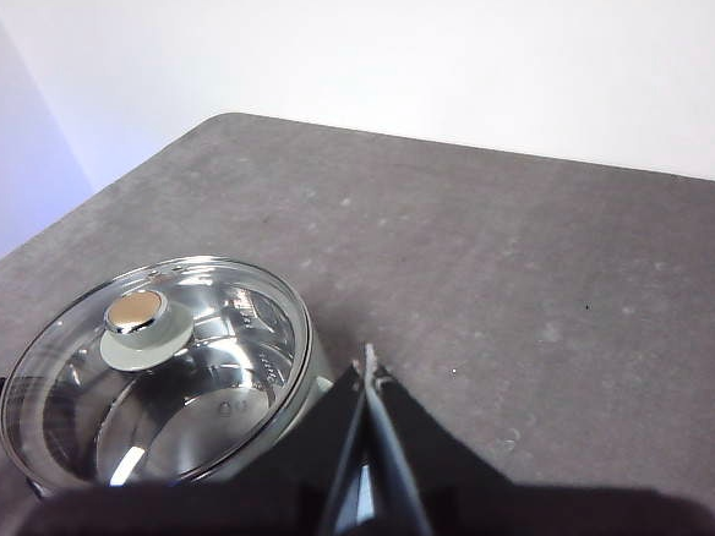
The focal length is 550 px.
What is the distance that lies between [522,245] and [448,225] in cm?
10.1

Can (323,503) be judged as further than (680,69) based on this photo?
No

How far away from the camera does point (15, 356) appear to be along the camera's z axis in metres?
0.671

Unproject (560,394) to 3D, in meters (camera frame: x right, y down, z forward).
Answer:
(0.190, 0.119, 0.517)

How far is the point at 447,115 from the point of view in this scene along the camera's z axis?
0.876 meters

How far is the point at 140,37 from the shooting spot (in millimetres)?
1126

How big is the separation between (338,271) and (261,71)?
19.99 inches

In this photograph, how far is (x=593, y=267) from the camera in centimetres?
63.3

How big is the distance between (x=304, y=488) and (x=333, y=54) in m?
0.937

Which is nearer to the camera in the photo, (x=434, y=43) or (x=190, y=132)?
(x=434, y=43)

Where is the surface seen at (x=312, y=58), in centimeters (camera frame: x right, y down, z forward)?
(-7.6, -35.7, 94.3)

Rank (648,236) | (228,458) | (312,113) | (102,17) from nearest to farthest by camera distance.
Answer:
(228,458)
(648,236)
(312,113)
(102,17)

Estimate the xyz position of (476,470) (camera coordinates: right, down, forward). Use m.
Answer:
(0.018, 0.030, 0.082)

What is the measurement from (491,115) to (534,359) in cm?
43.4

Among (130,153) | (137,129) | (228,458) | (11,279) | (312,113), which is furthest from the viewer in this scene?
(130,153)

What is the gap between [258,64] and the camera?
1013 millimetres

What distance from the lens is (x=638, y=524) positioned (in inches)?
2.08

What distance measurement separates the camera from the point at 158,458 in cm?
53.1

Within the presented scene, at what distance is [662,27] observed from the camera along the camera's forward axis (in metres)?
0.650

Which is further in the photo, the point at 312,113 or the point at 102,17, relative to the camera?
the point at 102,17

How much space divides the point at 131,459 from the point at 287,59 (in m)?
0.715

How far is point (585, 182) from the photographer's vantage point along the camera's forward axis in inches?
29.91

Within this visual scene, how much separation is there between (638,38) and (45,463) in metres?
0.756
